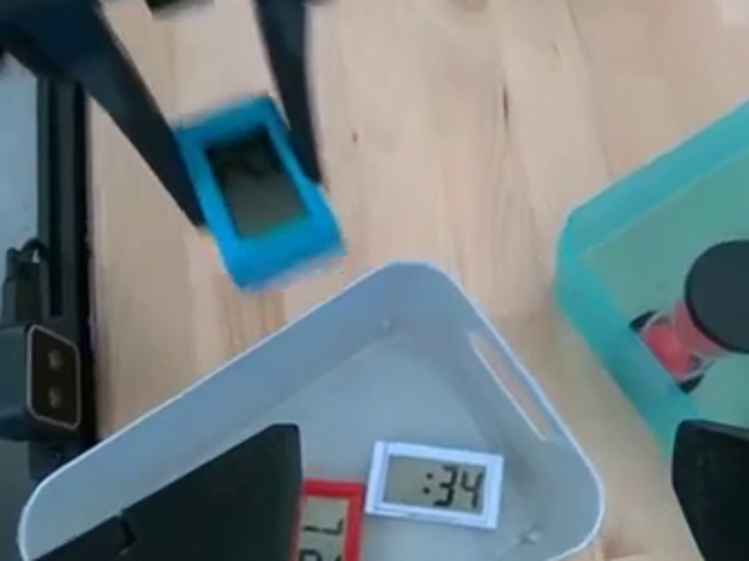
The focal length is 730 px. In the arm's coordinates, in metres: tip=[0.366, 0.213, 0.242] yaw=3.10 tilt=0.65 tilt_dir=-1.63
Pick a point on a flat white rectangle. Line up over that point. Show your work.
Flat white rectangle: pixel (435, 484)
Where the gripper would land: (444, 518)
Offset right in the image ≈ -0.004 m
Offset up in the image ≈ 0.016 m
Image right, in the arm's axes = (cos(yaw), sin(yaw)) = (cos(3.10), sin(3.10)) = (-0.999, 0.042)
Image up, in the arm's axes = (-sin(yaw), cos(yaw)) = (-0.042, -0.999)
Move = offset right · image right + offset up · image up = -0.004 · (-0.999, 0.042) + 0.016 · (-0.042, -0.999) = (0.003, -0.016) m
Target = tip + move = (0.366, 0.213) + (0.003, -0.016) = (0.369, 0.197) m
Distance to move = √(0.003² + (-0.016)²) = 0.016 m
Lined up already (within 0.02 m)? 0.016 < 0.02, so yes
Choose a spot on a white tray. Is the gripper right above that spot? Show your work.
White tray: pixel (489, 392)
Where the gripper would land: (444, 518)
Offset right in the image ≈ 0.021 m
Offset up in the image ≈ 0.056 m
Image right, in the arm's axes = (cos(yaw), sin(yaw)) = (cos(3.10), sin(3.10)) = (-0.999, 0.042)
Image up, in the arm's axes = (-sin(yaw), cos(yaw)) = (-0.042, -0.999)
Move = offset right · image right + offset up · image up = 0.021 · (-0.999, 0.042) + 0.056 · (-0.042, -0.999) = (-0.023, -0.055) m
Target = tip + move = (0.366, 0.213) + (-0.023, -0.055) = (0.343, 0.158) m
Distance to move = √((-0.023)² + (-0.055)²) = 0.060 m
Lined up (within 0.02 m)? 0.060 ≥ 0.02, so no
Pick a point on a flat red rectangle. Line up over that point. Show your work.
Flat red rectangle: pixel (317, 550)
Where the gripper would land: (444, 518)
Offset right in the image ≈ -0.058 m
Offset up in the image ≈ -0.015 m
Image right, in the arm's axes = (cos(yaw), sin(yaw)) = (cos(3.10), sin(3.10)) = (-0.999, 0.042)
Image up, in the arm's axes = (-sin(yaw), cos(yaw)) = (-0.042, -0.999)
Move = offset right · image right + offset up · image up = -0.058 · (-0.999, 0.042) + (-0.015) · (-0.042, -0.999) = (0.059, 0.013) m
Target = tip + move = (0.366, 0.213) + (0.059, 0.013) = (0.425, 0.226) m
Distance to move = √(0.059² + 0.013²) = 0.060 m
Lined up already (within 0.02 m)? 0.060 ≥ 0.02, so no
